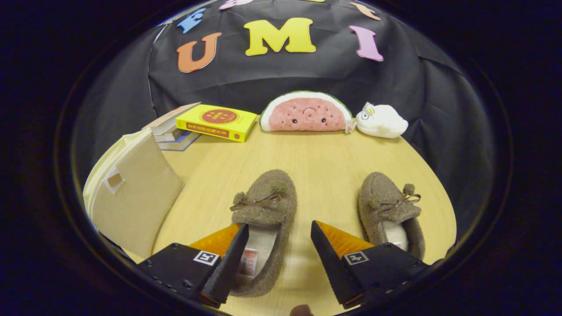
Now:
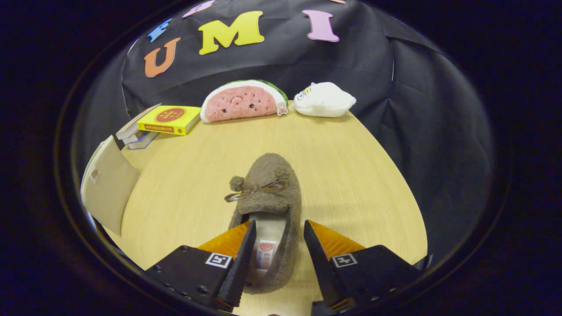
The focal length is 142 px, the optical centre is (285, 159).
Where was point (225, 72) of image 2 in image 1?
[275, 78]
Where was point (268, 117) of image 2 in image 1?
[334, 133]
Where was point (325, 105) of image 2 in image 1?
[389, 128]
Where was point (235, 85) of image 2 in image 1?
[304, 95]
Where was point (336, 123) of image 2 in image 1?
[394, 144]
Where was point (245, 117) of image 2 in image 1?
[312, 131]
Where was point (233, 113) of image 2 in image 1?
[304, 124]
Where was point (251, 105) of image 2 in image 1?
[323, 119]
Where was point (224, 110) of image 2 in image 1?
[294, 121]
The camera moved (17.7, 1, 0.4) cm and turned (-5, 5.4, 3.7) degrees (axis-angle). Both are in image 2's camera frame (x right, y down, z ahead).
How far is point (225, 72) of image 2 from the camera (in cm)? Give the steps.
Same point in image 1: (275, 78)
Lens distortion: too large to triangulate
Depth ~ 54.7 cm
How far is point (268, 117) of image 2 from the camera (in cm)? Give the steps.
Same point in image 1: (334, 133)
Lens distortion: too large to triangulate
Depth ~ 43.2 cm
